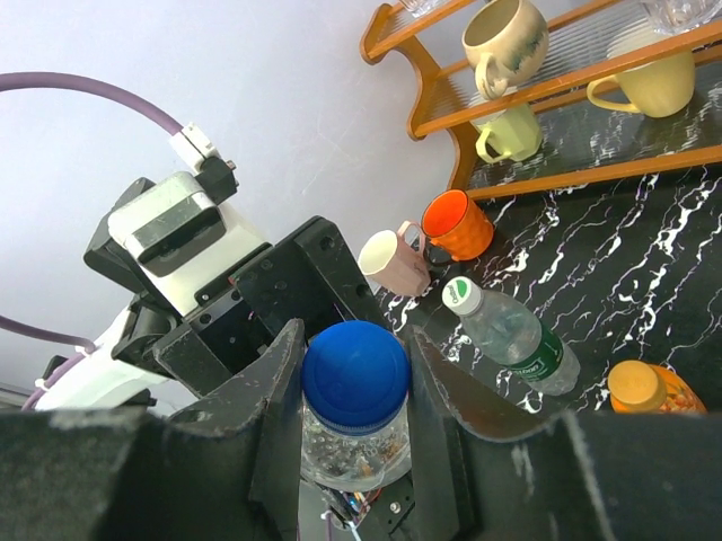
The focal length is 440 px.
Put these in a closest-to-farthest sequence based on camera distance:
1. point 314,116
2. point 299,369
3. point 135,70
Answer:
1. point 299,369
2. point 135,70
3. point 314,116

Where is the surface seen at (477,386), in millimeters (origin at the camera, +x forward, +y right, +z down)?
(90, 23, 23)

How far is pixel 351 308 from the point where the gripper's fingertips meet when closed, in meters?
0.086

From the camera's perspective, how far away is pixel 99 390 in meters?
0.400

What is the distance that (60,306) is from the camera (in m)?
0.678

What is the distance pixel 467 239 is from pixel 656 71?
312 mm

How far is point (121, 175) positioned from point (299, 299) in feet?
1.792

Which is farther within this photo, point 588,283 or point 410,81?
point 410,81

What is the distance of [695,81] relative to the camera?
21.69 inches

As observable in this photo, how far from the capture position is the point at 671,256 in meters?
0.508

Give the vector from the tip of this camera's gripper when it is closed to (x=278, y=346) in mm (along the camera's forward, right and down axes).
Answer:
(-29, -22, 0)

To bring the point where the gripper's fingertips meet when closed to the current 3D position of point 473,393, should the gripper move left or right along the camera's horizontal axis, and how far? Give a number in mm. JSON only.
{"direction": "right", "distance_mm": 23}

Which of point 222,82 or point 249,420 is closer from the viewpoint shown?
point 249,420

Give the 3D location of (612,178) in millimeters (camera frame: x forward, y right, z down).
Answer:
(609, 343, -135)

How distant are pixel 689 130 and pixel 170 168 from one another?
2.387 ft

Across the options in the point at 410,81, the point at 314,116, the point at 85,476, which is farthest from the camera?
the point at 410,81

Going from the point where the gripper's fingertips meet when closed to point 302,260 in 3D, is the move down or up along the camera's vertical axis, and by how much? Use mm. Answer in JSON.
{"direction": "up", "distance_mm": 27}

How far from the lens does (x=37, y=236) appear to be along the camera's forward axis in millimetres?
632

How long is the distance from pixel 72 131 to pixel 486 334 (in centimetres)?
60.8

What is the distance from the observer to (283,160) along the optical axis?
0.745 m

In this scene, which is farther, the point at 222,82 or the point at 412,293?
the point at 412,293

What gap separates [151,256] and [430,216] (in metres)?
0.557

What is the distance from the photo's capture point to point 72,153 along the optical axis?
0.614 meters

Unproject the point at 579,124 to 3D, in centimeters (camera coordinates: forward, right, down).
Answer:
(69.6, 34.0, -24.0)

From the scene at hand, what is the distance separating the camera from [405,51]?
712 millimetres

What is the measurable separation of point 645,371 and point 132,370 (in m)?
0.429

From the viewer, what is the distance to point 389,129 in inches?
31.74
